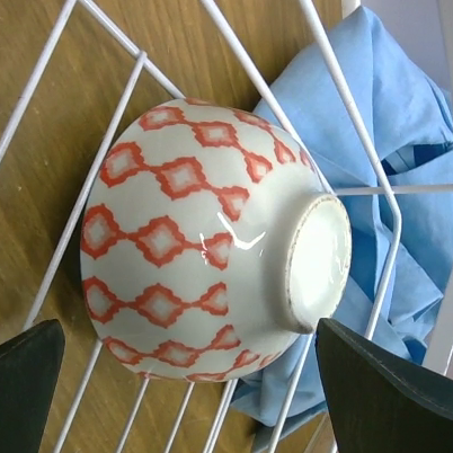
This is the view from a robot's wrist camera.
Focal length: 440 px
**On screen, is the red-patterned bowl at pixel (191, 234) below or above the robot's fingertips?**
Above.

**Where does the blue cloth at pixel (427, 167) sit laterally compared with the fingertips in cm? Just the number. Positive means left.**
-13.3

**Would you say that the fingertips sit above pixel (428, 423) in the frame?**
Yes.

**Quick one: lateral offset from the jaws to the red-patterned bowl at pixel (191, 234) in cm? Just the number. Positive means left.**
-0.2

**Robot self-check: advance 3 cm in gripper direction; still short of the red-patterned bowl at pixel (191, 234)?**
No.

